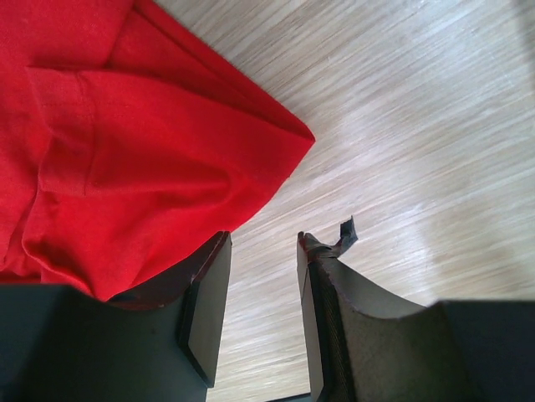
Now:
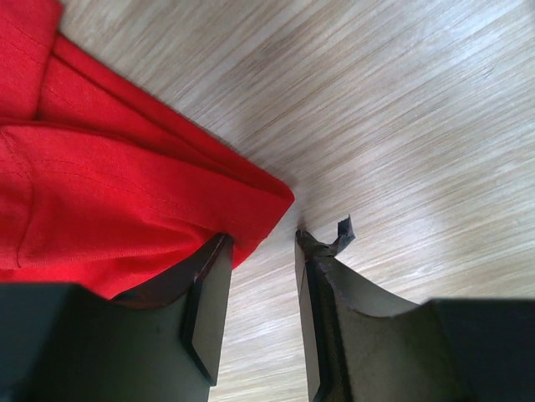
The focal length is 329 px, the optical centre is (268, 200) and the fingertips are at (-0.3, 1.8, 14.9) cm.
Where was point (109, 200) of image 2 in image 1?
[158, 140]
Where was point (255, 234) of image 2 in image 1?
[280, 175]
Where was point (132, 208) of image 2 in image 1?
[178, 146]
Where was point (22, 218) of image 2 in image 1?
[87, 153]
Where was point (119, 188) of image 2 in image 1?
[168, 128]
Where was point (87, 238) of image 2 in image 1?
[139, 171]
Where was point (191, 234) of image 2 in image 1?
[226, 172]
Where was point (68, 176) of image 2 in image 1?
[125, 118]
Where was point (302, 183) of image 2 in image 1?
[326, 125]
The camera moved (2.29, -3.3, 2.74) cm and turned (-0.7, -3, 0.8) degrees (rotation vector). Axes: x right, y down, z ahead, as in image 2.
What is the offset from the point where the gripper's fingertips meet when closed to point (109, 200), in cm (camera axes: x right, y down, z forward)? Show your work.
In image 1: (158, 140)
Lens distortion: small
Without the rotation = (158, 140) rotated by (0.7, 3, -0.8) degrees = (176, 138)
Parallax in x = 176 - 109 = 67 px
Pixels from centre = 176 - 268 = -92 px
Depth = (focal length * move right - pixels from centre * move ahead) / parallax = (329 * 2.29 - (-92) * 2.74) / 67 = (753.41 - (-252.08)) / 67 = 1005.49 / 67 = 15.0 cm
Right of the camera = (x - centre x) * depth / focal length = (109 - 268) * 15.0 / 329 = -7.2 cm
Down from the camera = (y - centre y) * depth / focal length = (200 - 200) * 15.0 / 329 = 0.0 cm
Offset = (right, down, depth) - fingertips = (-7.2, 0.0, 15.0) - (-0.3, 1.8, 14.9) = (-6.9, -1.8, 0.1) cm
Between the fingers? no
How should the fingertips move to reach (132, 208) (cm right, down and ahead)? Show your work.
In image 1: (178, 146)
Lens distortion: small
Without the rotation = (178, 146) rotated by (0.7, 3, -0.8) degrees = (195, 144)
Parallax in y = 144 - 208 = -64 px
Pixels from centre = 144 - 200 = -56 px
Depth = (focal length * move down - pixels from centre * move ahead) / parallax = (329 * (-3.3) - (-56) * 2.74) / (-64) = (-1085.7 - (-153.44)) / (-64) = -932.26 / (-64) = 14.6 cm
Right of the camera = (x - centre x) * depth / focal length = (132 - 268) * 14.6 / 329 = -6.0 cm
Down from the camera = (y - centre y) * depth / focal length = (208 - 200) * 14.6 / 329 = 0.4 cm
Offset = (right, down, depth) - fingertips = (-6.0, 0.4, 14.6) - (-0.3, 1.8, 14.9) = (-5.7, -1.4, -0.3) cm
Between the fingers? no
